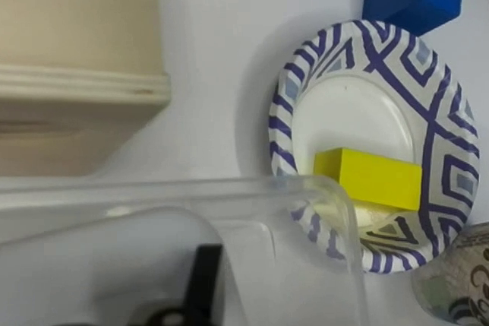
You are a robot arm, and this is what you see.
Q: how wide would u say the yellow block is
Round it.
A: 3 centimeters
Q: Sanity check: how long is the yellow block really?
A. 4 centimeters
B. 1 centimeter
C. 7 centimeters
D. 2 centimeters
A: C
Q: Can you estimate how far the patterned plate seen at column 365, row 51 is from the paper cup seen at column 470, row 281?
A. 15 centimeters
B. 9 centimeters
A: A
